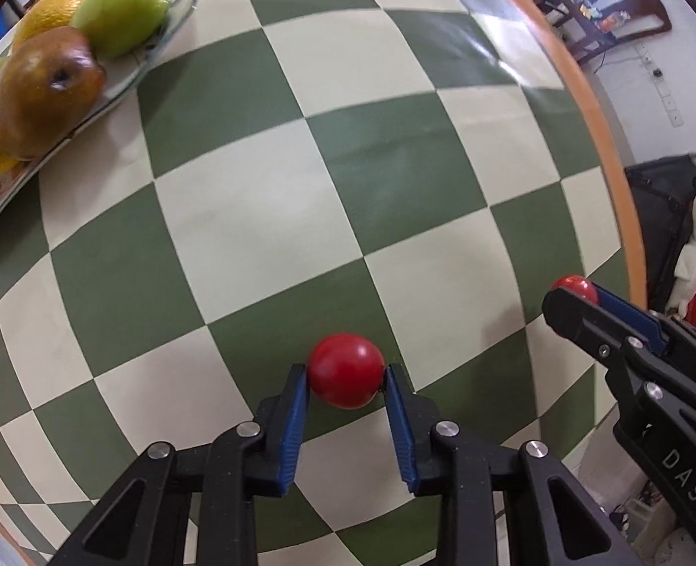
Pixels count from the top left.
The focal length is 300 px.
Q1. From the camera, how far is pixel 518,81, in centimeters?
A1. 16 centimeters.

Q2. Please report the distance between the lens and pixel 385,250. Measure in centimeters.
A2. 15 centimeters.

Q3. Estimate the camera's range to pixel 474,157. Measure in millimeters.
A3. 156 millimeters.

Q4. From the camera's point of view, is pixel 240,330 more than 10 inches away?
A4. No.

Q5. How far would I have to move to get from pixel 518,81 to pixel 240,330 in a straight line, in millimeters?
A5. 253 millimeters.

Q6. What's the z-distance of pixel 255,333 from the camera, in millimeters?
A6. 136 millimeters.

